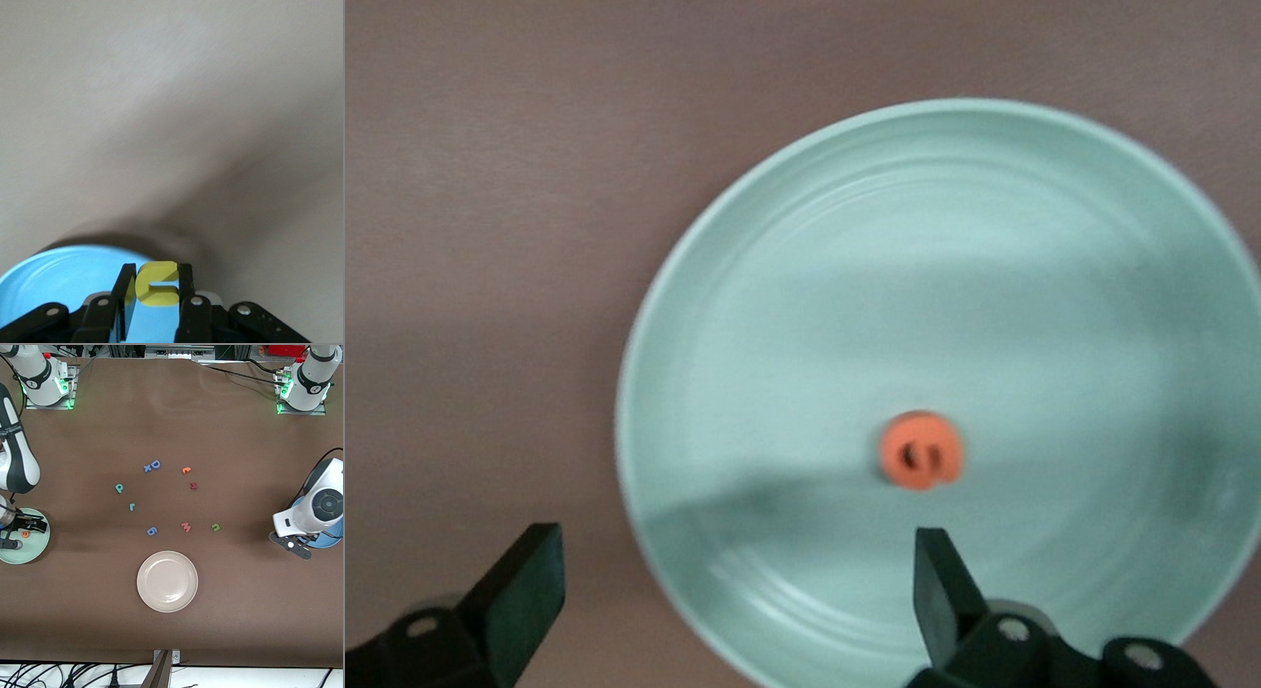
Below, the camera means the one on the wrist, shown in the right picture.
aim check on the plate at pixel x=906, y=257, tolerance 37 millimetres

no

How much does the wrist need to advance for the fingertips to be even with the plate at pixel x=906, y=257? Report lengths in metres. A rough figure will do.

0.04 metres

